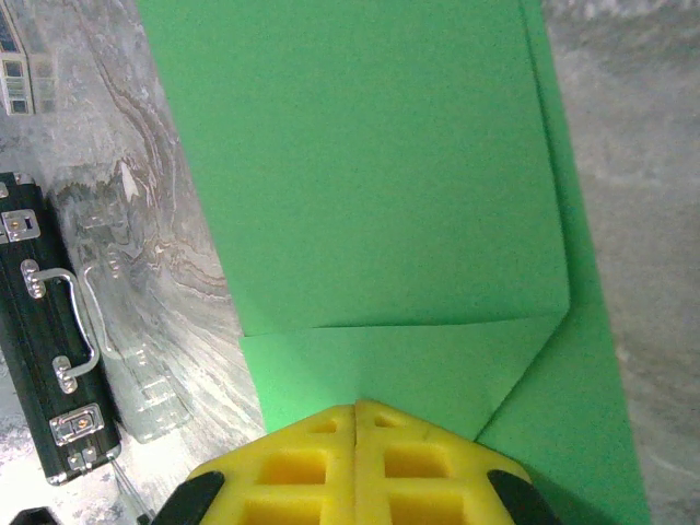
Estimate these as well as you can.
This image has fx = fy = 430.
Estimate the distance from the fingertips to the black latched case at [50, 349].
Around 0.421 m, I'd say.
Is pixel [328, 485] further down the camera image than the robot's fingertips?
Yes.
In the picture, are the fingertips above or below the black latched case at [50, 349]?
The fingertips appear below the black latched case at [50, 349] in the picture.
